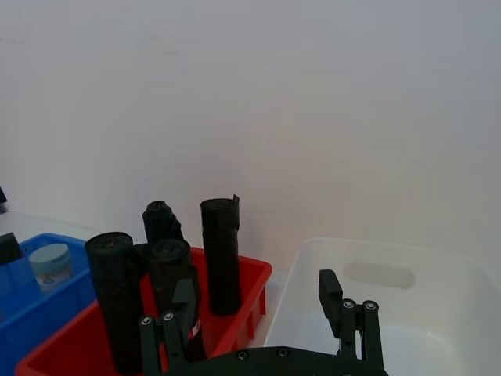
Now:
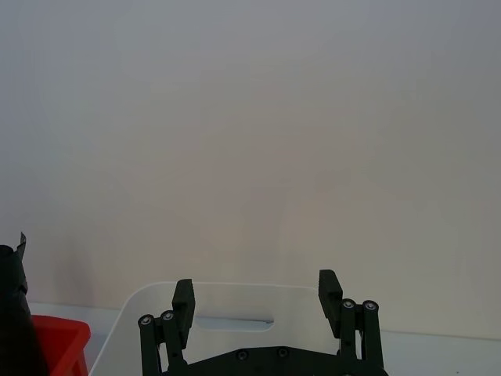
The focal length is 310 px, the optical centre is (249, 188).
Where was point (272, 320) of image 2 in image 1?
[412, 279]
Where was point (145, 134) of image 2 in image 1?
[314, 130]
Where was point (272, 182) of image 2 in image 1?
[414, 166]
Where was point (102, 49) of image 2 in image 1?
[290, 73]
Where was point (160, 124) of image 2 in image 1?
[325, 123]
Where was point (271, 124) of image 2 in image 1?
[415, 119]
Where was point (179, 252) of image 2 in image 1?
[330, 224]
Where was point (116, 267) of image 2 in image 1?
[279, 234]
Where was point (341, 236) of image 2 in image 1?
[481, 216]
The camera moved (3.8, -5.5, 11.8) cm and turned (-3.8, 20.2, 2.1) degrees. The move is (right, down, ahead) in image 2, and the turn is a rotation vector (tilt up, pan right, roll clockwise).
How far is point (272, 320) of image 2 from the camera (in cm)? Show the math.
Match in image 1: (412, 279)
Lens distortion: small
Corrected for the turn = (412, 279) rotated by (3.8, -20.2, -2.1) degrees = (291, 245)
Disparity in y = 245 − 320 = -75 px
Pixels from centre = 245 − 188 = 57 px
Depth = (focal length × move down − pixels from centre × move ahead) ÷ disparity = (310 × (-5.5) − 57 × 11.8) ÷ (-75) = (-1705 − 672.6) ÷ (-75) = -2377.6 ÷ (-75) = 31.7 cm
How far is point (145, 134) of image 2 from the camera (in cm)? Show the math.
Match in image 1: (314, 130)
Lens distortion: small
Corrected for the turn = (314, 130) rotated by (3.8, -20.2, -2.1) degrees = (201, 109)
Disparity in x = 201 − 145 = 56 px
Pixels from centre = 201 − 249 = -48 px
Depth = (focal length × move right − pixels from centre × move ahead) ÷ disparity = (310 × 3.8 − (-48) × 11.8) ÷ 56 = (1178 − (-566.4)) ÷ 56 = 1744.4 ÷ 56 = 31.2 cm
